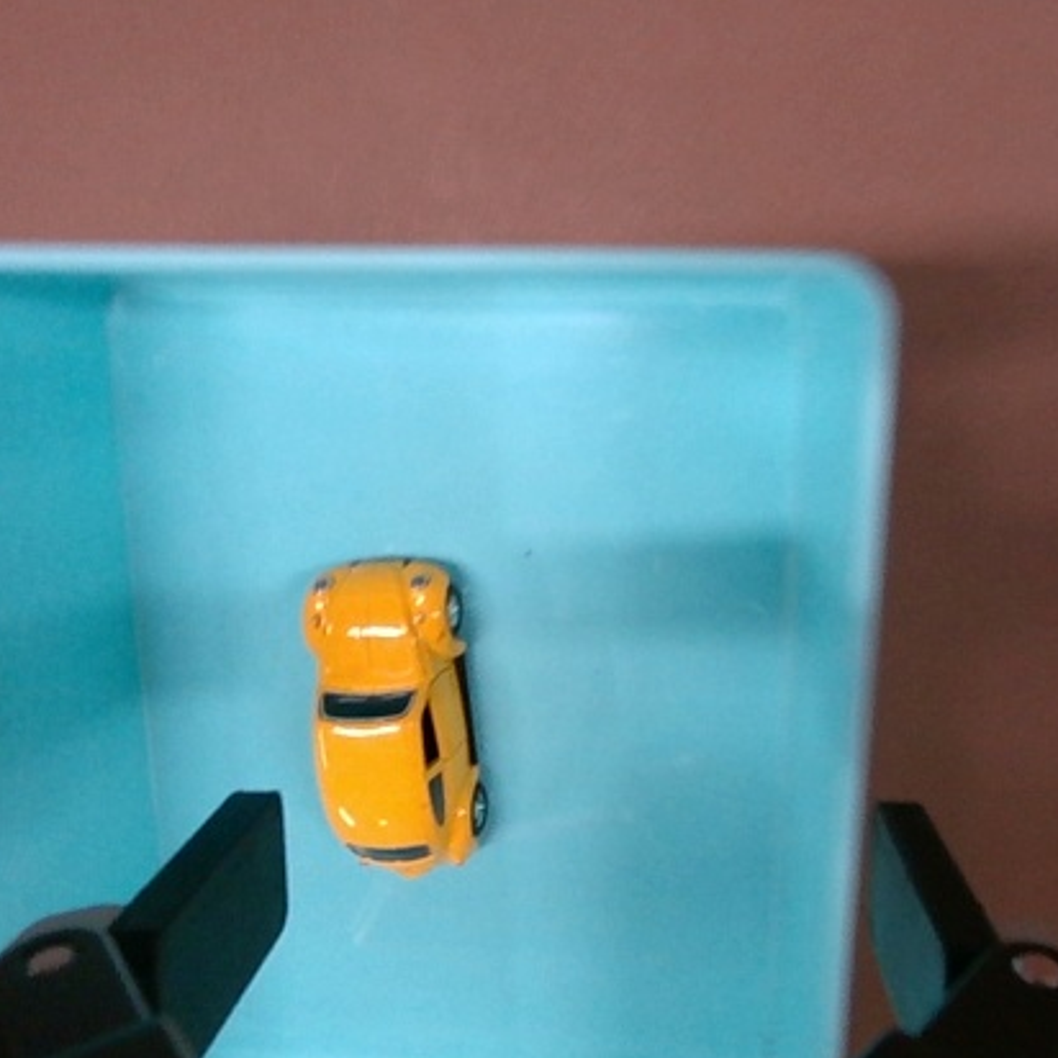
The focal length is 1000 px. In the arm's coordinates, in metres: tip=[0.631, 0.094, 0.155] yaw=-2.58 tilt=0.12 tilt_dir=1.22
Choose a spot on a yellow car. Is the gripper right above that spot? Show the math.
Yellow car: pixel (396, 763)
Spot straight below the gripper: (659, 593)
Gap right in the picture ≈ -0.076 m
Gap up in the picture ≈ -0.042 m
Picture right, in the arm's axes = (cos(yaw), sin(yaw)) = (cos(-2.58), sin(-2.58)) = (-0.846, -0.533)
Picture up, in the arm's axes = (-sin(yaw), cos(yaw)) = (0.533, -0.846)
Move = gap right × picture right + gap up × picture up = -0.076 × (-0.846, -0.533) + (-0.042) × (0.533, -0.846) = (0.042, 0.076) m
New position = tip + move = (0.631, 0.094) + (0.042, 0.076) = (0.673, 0.170) m
Length of the move = √(0.042² + 0.076²) = 0.087 m
Lined up (within 0.02 m)? 0.087 ≥ 0.02, so no
